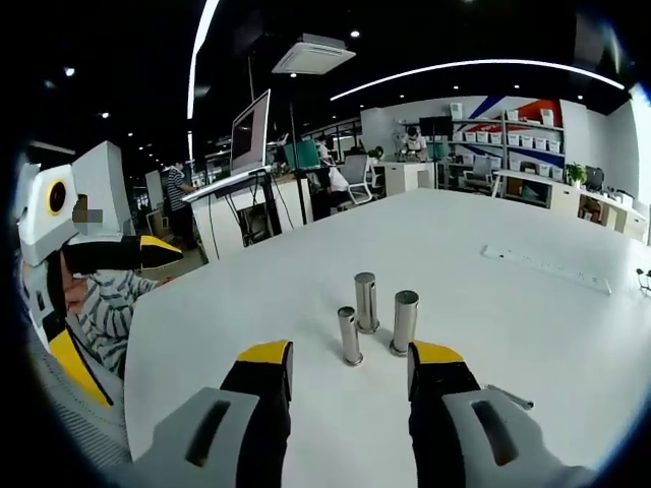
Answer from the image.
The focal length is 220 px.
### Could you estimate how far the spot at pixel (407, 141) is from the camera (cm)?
397

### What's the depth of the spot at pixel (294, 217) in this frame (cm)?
205

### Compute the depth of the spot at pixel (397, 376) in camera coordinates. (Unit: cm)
16

